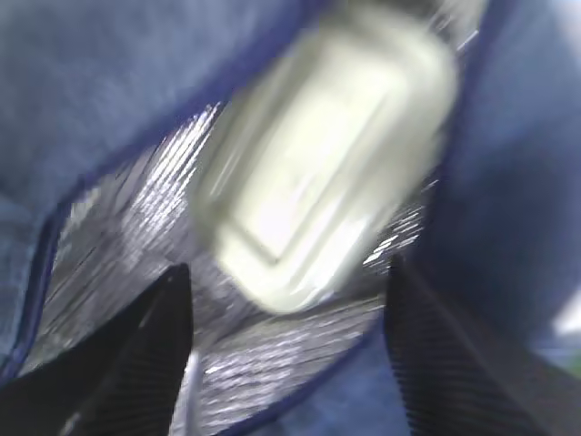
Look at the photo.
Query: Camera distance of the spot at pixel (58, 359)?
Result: approx. 7.7 centimeters
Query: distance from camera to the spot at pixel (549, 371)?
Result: approx. 7.3 centimeters
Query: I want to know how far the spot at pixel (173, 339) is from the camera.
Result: approx. 10.3 centimeters
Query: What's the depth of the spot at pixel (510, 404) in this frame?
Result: approx. 6.3 centimeters
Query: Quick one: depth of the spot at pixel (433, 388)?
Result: approx. 9.0 centimeters
